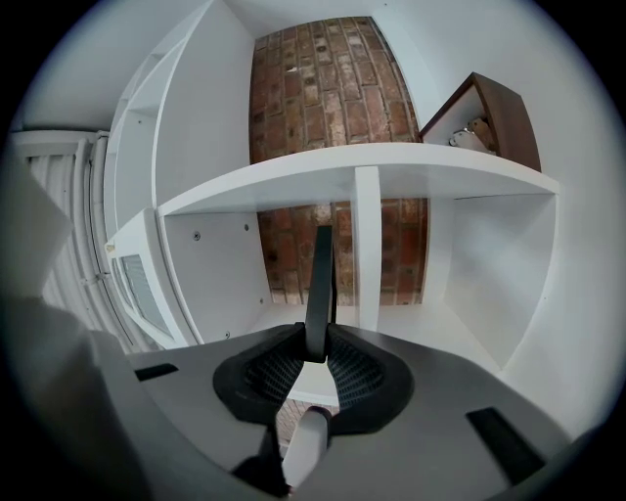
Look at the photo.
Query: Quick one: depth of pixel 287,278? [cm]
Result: 47.4 cm
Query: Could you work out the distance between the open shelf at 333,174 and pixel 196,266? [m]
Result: 0.231 m
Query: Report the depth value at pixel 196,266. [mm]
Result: 191 mm
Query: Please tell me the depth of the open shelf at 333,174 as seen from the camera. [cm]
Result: 10.4 cm
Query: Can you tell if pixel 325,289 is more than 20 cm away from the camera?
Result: No
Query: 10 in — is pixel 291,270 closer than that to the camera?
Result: No
